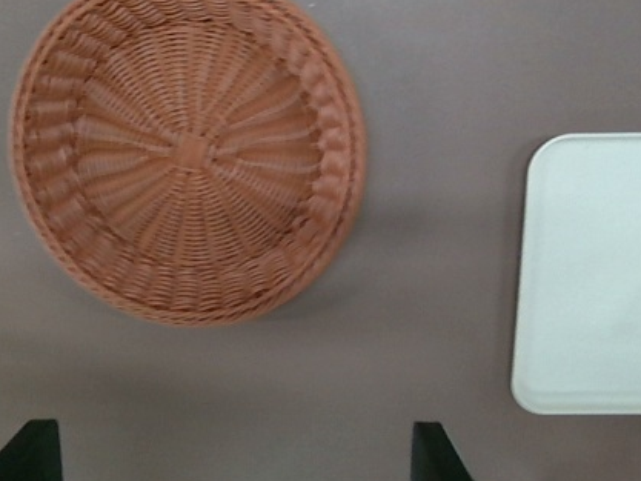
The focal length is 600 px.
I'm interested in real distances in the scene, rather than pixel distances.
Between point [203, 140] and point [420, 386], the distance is 31.3 centimetres.
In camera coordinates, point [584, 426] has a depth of 59.8 centimetres.
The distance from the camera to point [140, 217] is 53.4 centimetres.
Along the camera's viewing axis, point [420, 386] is 58.9 centimetres out.
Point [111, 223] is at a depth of 53.5 centimetres.
